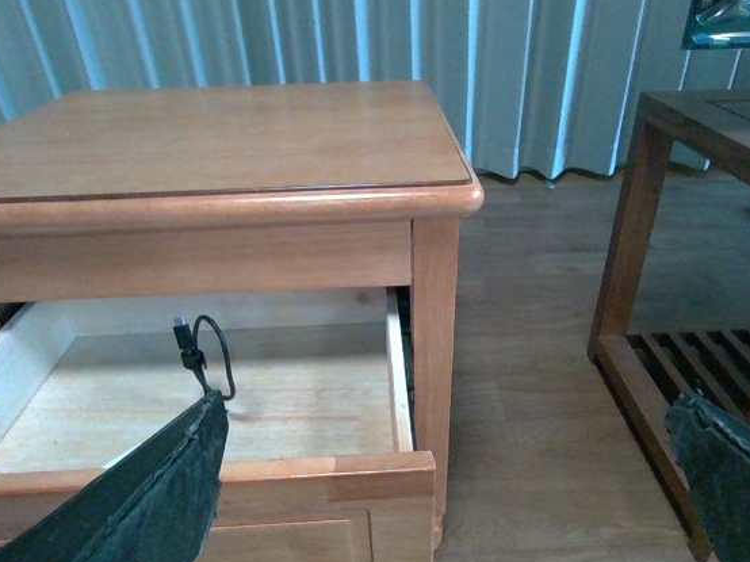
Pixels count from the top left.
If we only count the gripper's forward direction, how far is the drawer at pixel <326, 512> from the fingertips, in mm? Around 125 mm.
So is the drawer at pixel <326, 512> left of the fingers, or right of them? Left.
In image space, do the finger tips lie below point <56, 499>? No.
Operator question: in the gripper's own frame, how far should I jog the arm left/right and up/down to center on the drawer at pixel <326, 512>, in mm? Left by 48 mm, then down by 198 mm.
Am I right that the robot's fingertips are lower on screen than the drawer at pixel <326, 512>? No.
